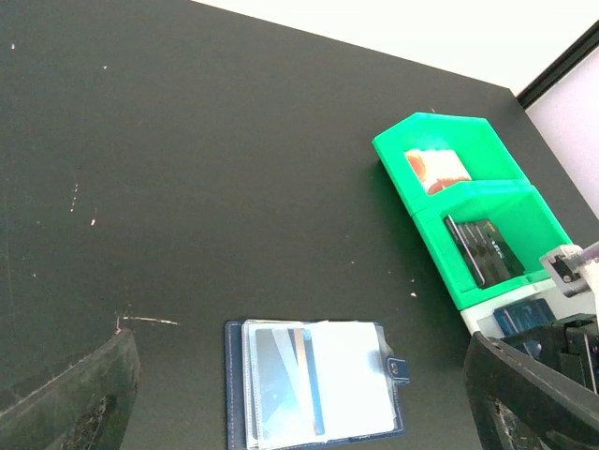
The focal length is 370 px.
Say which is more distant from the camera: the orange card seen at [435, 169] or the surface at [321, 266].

The orange card seen at [435, 169].

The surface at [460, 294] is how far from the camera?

39.2 centimeters.

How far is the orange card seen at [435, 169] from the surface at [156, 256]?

38.2 centimeters.

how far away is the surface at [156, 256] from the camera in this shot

32.2 centimeters.

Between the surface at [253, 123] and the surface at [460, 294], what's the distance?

31.1 centimeters.

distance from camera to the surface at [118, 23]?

45.6 centimeters.

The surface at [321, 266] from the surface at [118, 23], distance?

39.4 centimeters.

